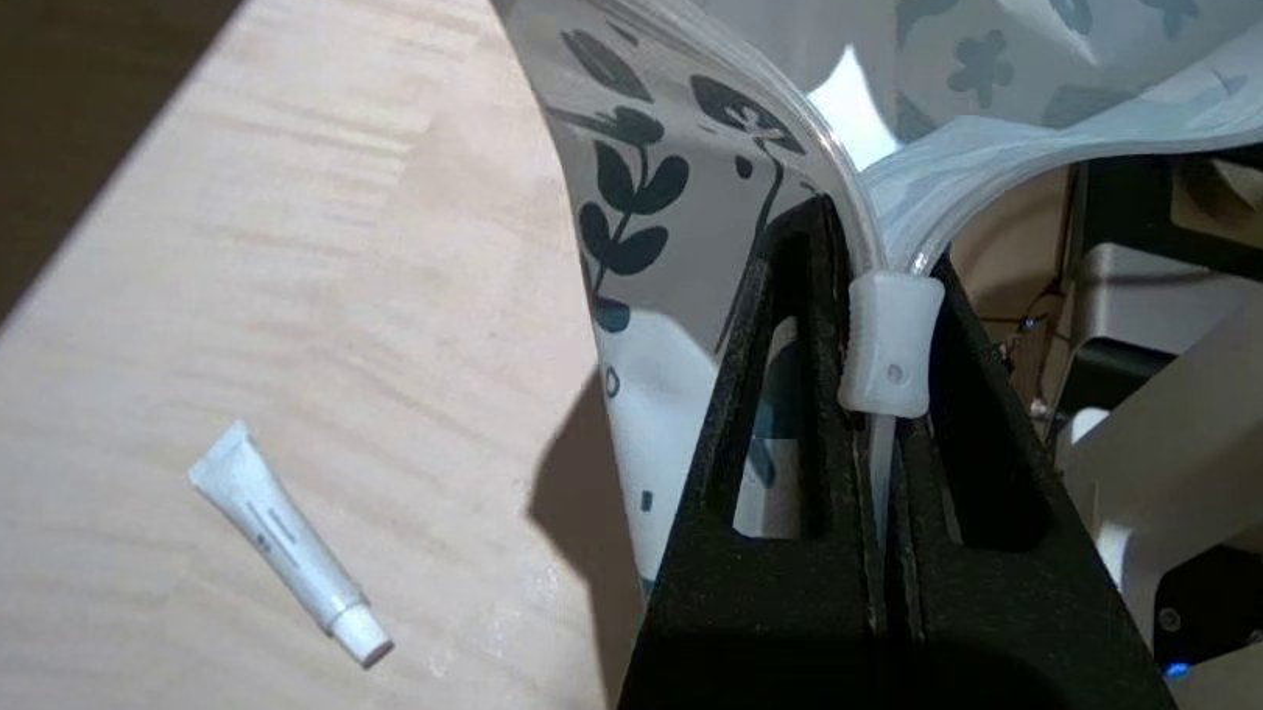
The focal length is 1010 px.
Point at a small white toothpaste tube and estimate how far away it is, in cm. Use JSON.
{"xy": [288, 544], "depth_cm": 26.2}
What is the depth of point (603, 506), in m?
0.285
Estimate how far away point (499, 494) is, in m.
0.283
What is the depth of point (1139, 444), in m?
0.354
